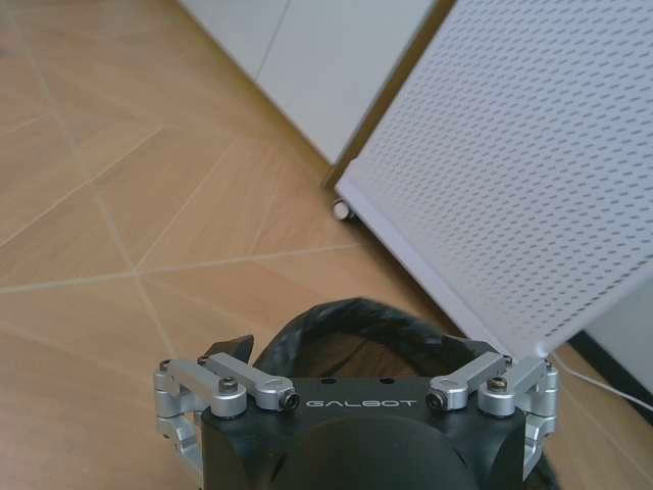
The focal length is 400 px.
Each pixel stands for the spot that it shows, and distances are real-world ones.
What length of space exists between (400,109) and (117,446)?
74.5 cm

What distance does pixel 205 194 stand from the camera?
782 mm

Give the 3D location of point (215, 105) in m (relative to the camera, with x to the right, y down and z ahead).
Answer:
(-0.313, -0.398, 1.102)

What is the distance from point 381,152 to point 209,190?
36.9 centimetres

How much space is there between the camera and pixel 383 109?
2.976 feet

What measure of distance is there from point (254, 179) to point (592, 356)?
101.8cm

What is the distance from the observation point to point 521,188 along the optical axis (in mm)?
687

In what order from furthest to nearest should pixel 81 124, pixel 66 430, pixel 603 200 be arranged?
pixel 81 124, pixel 603 200, pixel 66 430

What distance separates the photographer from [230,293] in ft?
2.055

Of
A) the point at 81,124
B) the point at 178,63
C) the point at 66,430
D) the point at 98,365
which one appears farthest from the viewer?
the point at 178,63

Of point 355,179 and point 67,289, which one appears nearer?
point 67,289

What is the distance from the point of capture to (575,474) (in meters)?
0.735

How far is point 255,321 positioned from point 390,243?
15.00 inches

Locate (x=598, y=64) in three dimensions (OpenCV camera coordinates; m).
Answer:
(0.406, -0.279, 0.600)

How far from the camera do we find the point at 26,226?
526mm

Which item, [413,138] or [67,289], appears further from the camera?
[413,138]

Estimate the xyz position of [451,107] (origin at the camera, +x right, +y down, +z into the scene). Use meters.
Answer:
(0.231, -0.269, 0.756)

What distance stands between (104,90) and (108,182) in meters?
0.334

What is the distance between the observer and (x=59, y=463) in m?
0.365

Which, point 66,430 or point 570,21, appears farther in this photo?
point 570,21

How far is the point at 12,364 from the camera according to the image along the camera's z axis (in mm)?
403

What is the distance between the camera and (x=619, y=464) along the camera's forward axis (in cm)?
82.7

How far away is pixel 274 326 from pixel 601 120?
0.590 metres
